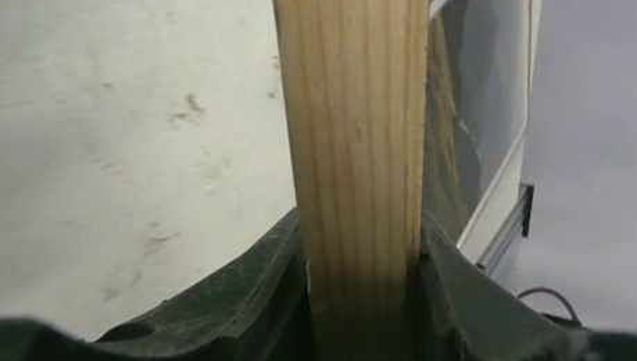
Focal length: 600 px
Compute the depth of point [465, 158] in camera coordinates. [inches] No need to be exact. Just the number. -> 23
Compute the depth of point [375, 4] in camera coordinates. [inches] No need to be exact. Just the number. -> 3
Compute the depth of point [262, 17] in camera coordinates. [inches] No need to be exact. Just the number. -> 11
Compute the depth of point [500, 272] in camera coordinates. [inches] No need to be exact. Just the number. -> 34
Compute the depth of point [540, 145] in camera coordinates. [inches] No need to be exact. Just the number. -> 34
